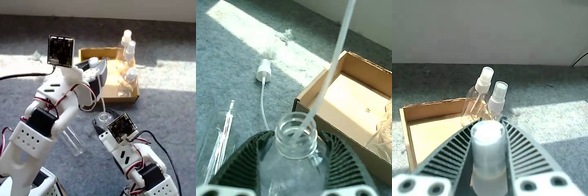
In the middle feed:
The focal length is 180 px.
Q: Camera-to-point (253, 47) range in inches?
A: 13.8 inches
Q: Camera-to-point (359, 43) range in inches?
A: 16.4 inches
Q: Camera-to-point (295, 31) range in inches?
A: 16.2 inches
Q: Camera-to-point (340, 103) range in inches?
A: 11.1 inches
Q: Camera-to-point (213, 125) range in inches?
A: 9.1 inches
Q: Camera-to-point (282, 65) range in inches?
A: 12.9 inches
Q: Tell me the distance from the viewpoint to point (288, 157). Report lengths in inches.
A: 4.4 inches
